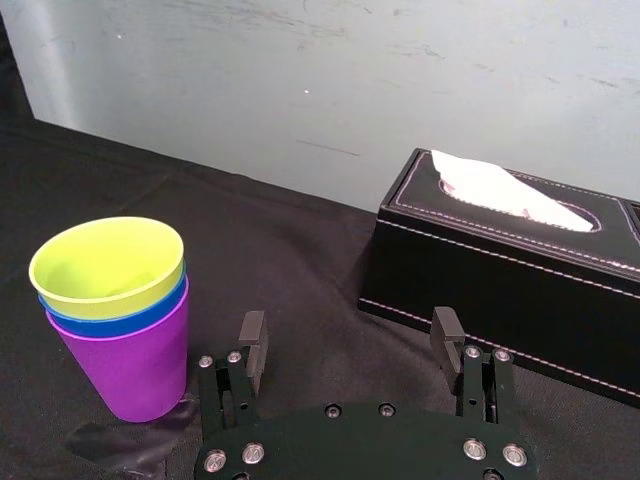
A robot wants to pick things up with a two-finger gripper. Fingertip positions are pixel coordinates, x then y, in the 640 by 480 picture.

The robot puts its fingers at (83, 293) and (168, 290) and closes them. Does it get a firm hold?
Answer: No

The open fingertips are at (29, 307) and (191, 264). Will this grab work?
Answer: Yes

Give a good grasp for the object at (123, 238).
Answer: [[20, 330], [207, 279]]

